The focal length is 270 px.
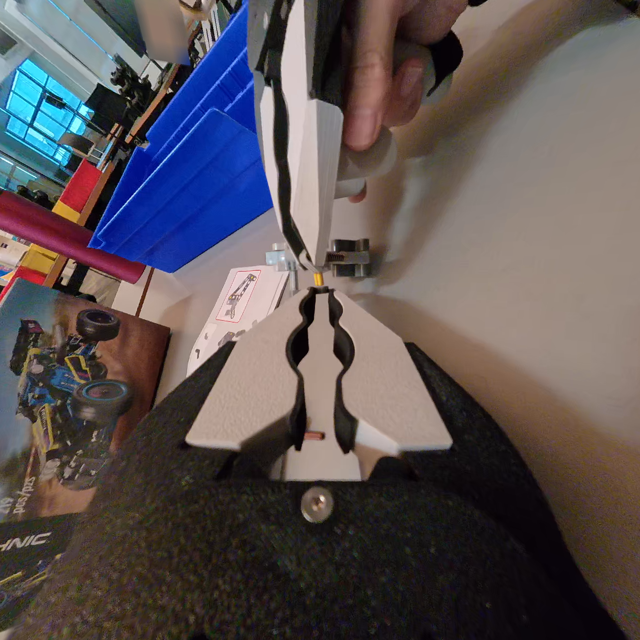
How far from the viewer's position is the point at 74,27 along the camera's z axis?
172.43 inches

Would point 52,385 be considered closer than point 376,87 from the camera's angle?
No

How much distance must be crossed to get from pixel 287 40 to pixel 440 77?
0.330 feet

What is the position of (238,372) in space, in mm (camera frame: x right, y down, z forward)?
(-25, 16, 84)

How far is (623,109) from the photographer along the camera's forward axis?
0.13 m

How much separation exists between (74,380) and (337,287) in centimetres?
26.3

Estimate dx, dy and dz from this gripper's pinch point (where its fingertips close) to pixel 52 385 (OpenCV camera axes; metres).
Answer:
(-0.240, 0.073, 0.089)

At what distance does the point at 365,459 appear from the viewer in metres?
0.07

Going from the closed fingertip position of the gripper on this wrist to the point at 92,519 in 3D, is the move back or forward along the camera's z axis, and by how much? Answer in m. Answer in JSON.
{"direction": "back", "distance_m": 0.102}

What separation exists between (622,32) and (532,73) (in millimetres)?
38

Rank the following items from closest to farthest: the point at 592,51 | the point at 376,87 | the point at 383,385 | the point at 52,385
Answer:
the point at 383,385
the point at 376,87
the point at 592,51
the point at 52,385

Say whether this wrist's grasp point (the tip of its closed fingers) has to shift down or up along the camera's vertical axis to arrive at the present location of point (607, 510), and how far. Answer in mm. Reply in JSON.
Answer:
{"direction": "down", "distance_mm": 78}

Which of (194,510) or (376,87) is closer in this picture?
(194,510)

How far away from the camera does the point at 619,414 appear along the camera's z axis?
0.317 ft

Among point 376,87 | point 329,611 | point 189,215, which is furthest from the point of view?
point 189,215

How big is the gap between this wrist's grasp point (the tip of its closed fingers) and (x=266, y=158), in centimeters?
8.4

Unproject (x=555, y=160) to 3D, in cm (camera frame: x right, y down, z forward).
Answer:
(12.4, -8.4, 14.1)

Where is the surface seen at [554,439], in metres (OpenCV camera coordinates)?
(0.091, 0.046, 0.104)

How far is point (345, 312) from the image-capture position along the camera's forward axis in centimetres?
11.3

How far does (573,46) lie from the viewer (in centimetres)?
15.9

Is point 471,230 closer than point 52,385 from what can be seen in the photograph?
Yes

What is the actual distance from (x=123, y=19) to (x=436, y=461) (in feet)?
17.74

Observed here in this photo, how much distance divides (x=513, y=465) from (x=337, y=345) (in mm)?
64

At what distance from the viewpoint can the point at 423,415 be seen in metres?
0.07

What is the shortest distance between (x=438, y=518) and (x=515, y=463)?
1.02 inches

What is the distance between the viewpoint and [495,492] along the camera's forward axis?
2.19 inches

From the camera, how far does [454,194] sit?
17.1cm
